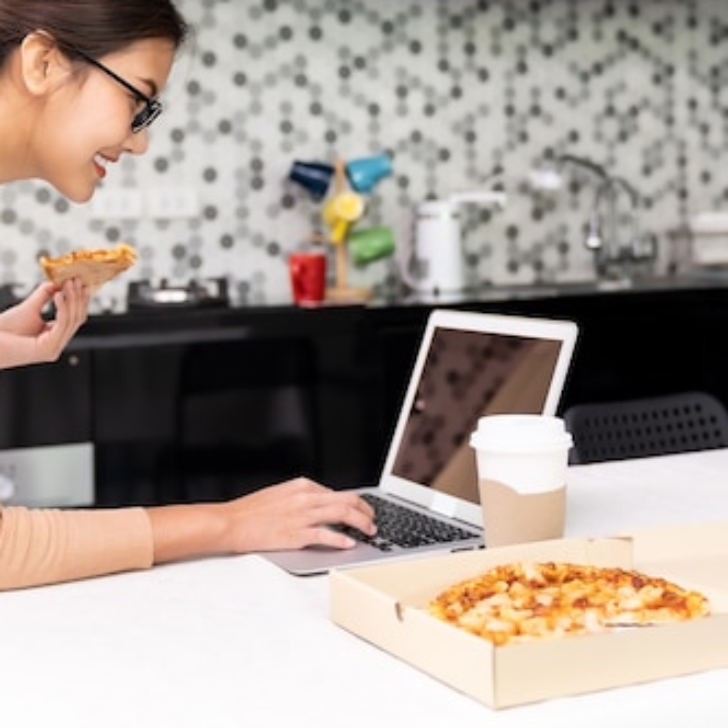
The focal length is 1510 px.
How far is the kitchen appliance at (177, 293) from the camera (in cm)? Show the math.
Opposite edges: (126, 295), (229, 292)
Real size ≈ 26.6 cm
Size in the image = √((229 − 126)² + (295 − 292)²) = 103 px
Distance = focal length × real size / size in the image = 1510 × 26.6 / 103 = 390.0 cm
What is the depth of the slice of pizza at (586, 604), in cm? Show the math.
Opposite edges: (431, 613), (674, 583)
Real size ≈ 20.4 cm
Size in the image = √((674 − 431)² + (613 − 583)²) = 245 px
Distance = focal length × real size / size in the image = 1510 × 20.4 / 245 = 125.7 cm
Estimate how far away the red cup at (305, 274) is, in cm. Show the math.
Opposite edges: (307, 251), (307, 306)
Real size ≈ 15.1 cm
Size in the image = 306 − 251 = 55 px
Distance = focal length × real size / size in the image = 1510 × 15.1 / 55 = 414.6 cm
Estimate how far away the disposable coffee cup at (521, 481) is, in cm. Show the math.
Opposite edges: (521, 414), (521, 544)
Real size ≈ 13.7 cm
Size in the image = 544 − 414 = 130 px
Distance = focal length × real size / size in the image = 1510 × 13.7 / 130 = 159.1 cm
